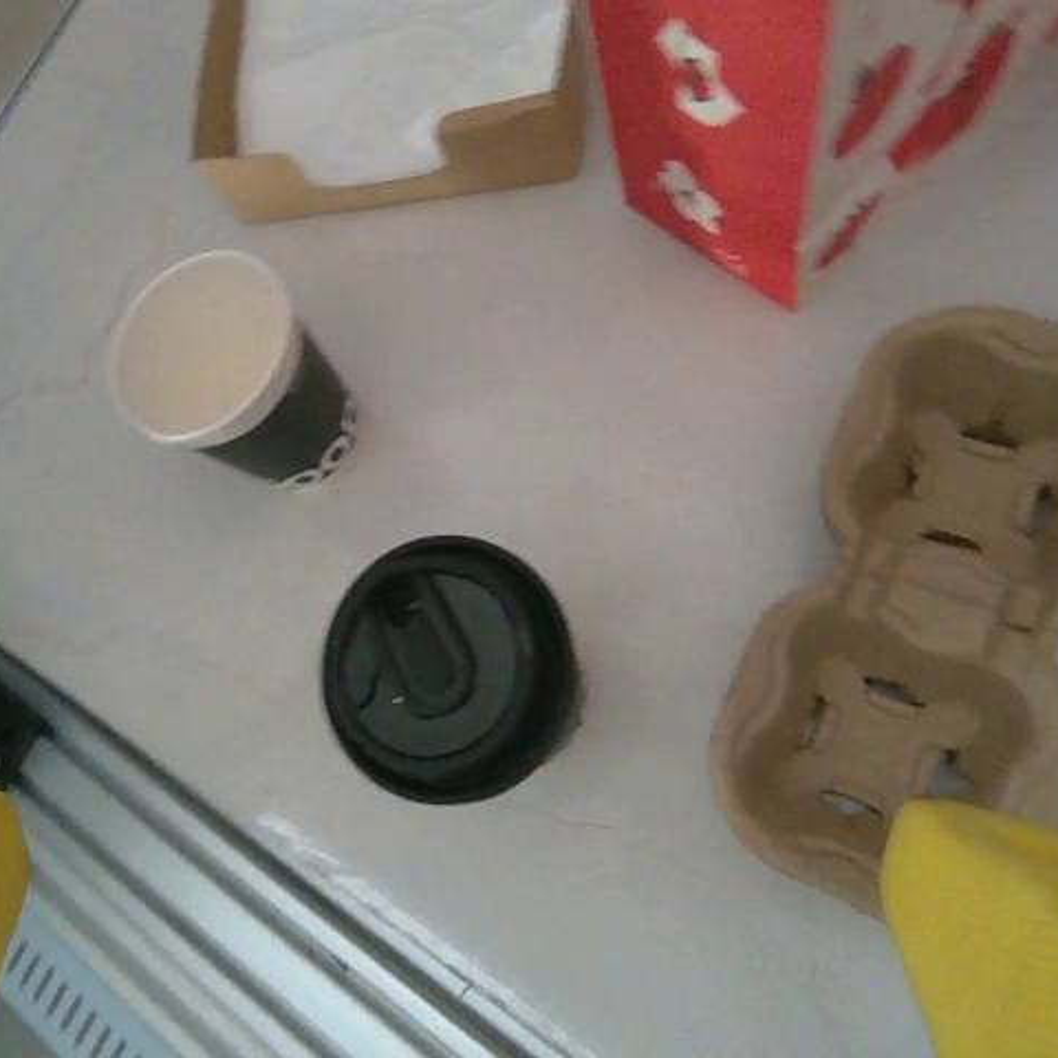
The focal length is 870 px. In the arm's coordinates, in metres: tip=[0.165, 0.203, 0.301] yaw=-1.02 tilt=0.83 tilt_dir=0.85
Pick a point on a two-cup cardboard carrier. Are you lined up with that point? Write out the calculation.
Two-cup cardboard carrier: pixel (920, 642)
Spot straight below the gripper: (665, 818)
Gap right in the image ≈ 0.093 m
Gap up in the image ≈ 0.058 m
Image right, in the arm's axes = (cos(yaw), sin(yaw)) = (cos(-1.02), sin(-1.02)) = (0.523, -0.852)
Image up, in the arm's axes = (-sin(yaw), cos(yaw)) = (0.852, 0.523)
Move = gap right × image right + gap up × image up = 0.093 × (0.523, -0.852) + 0.058 × (0.852, 0.523) = (0.098, -0.049) m
New position = tip + move = (0.165, 0.203) + (0.098, -0.049) = (0.263, 0.154) m
Distance to move = √(0.098² + (-0.049)²) = 0.110 m
Lined up (within 0.02 m)? 0.110 ≥ 0.02, so no
